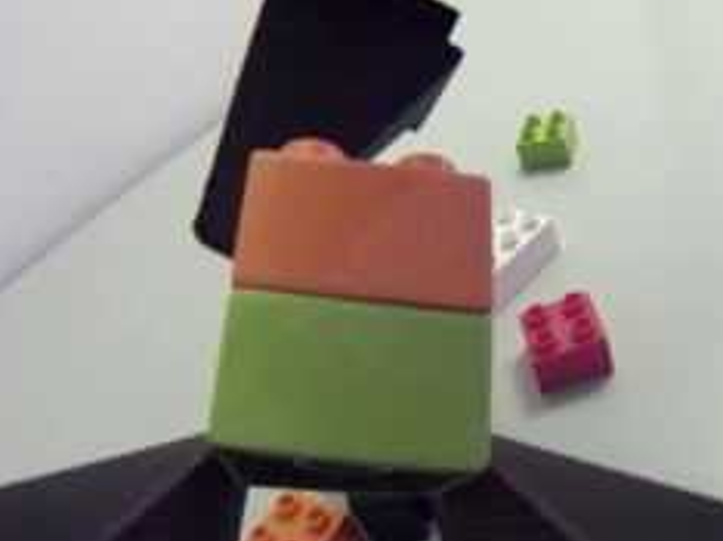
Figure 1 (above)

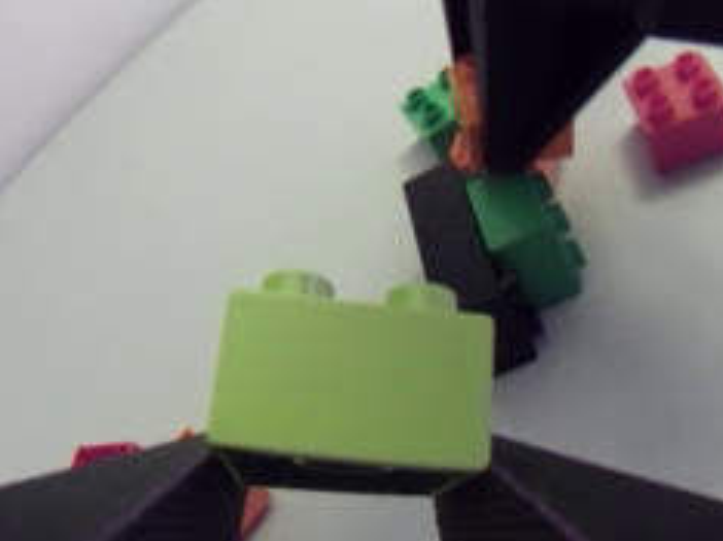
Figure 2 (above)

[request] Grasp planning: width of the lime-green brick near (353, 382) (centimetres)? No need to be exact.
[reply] 2 cm
